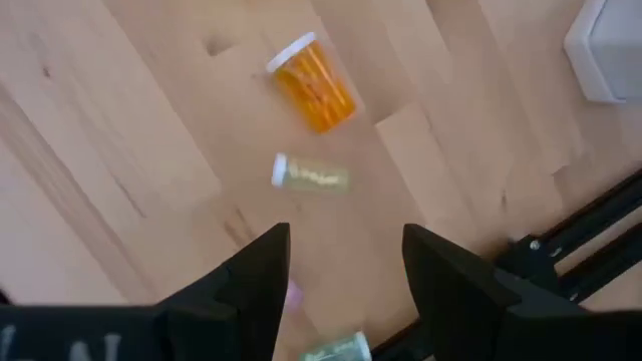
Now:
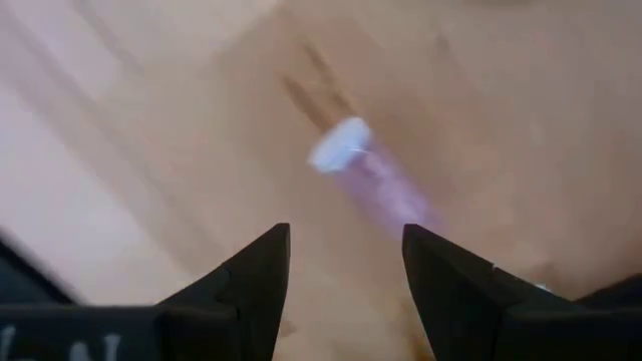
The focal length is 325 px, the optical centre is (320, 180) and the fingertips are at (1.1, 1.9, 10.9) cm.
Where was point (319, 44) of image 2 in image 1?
[243, 209]
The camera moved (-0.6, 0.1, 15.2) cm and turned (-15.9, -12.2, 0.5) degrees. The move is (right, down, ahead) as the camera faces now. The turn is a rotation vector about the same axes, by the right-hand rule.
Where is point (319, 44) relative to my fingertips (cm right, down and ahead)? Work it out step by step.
Match in image 1: (243, 209)
Lens distortion: small
Corrected for the turn = (243, 209) rotated by (15.9, 12.2, -0.5) degrees = (313, 118)
Shift in y = 118 - 44 = 74 px
Pixels from centre = 118 - 180 = -62 px
Depth = (focal length * move down - pixels from centre * move ahead) / shift = (325 * 0.1 - (-62) * 15.2) / 74 = (32.5 - (-942.4)) / 74 = 974.9 / 74 = 13.2 cm
Right of the camera = (x - centre x) * depth / focal length = (319 - 320) * 13.2 / 325 = 0.0 cm
Down from the camera = (y - centre y) * depth / focal length = (44 - 180) * 13.2 / 325 = -5.5 cm
From the fingertips = (right, down, depth) - fingertips = (0.0, -5.5, 13.2) - (1.1, 1.9, 10.9) = (-1.1, -7.4, 2.3) cm
Between the fingers? no
